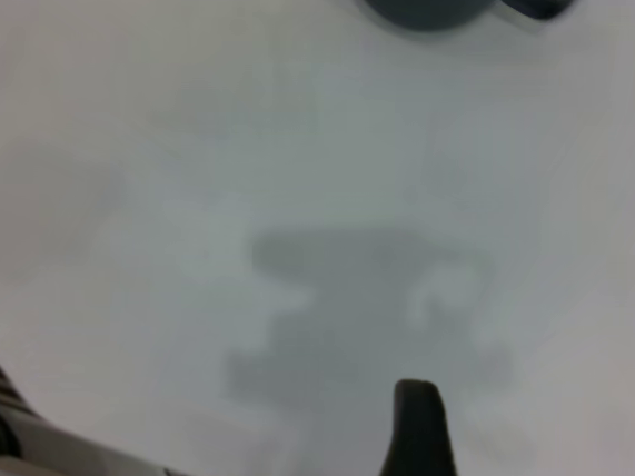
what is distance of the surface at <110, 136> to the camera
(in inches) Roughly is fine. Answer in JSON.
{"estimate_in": 15}
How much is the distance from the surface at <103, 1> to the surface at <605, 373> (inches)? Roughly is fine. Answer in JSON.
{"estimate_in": 14}
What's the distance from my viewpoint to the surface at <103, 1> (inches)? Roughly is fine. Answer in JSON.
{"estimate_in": 15}
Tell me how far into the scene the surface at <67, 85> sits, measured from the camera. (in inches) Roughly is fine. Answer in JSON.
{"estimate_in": 15}
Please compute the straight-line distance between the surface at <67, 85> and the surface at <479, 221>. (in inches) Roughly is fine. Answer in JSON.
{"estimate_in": 10}
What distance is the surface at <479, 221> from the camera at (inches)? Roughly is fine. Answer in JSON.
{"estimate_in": 16}
